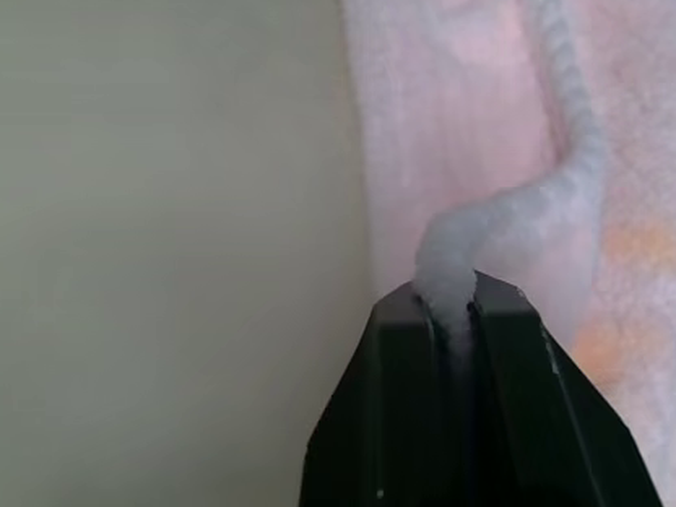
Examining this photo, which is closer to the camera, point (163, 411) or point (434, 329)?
point (434, 329)

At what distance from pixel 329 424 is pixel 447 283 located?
0.03m

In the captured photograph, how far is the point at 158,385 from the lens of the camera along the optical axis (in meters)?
0.10

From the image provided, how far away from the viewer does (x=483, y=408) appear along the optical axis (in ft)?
0.22

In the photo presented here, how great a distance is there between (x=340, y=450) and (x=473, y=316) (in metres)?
0.02

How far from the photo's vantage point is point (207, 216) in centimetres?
12.2

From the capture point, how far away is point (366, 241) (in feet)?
0.42

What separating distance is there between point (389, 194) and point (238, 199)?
0.099 ft

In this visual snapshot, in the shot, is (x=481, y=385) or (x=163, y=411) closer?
(x=481, y=385)

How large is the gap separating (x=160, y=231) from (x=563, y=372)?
77 millimetres

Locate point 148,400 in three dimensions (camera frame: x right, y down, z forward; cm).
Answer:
(-3.0, 2.3, 10.3)

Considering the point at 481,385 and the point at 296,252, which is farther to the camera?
the point at 296,252

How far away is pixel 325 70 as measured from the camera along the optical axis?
0.14 m

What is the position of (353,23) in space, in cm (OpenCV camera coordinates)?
(0.4, -5.3, 14.8)

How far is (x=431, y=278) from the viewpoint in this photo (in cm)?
8.8

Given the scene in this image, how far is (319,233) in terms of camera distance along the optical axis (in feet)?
0.41

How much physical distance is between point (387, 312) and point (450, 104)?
0.247 ft

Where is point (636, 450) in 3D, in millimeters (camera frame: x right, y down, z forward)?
(30, 20, 61)

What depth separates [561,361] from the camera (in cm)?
6.8

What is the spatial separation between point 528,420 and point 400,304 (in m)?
0.03

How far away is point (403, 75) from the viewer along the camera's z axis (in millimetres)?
143
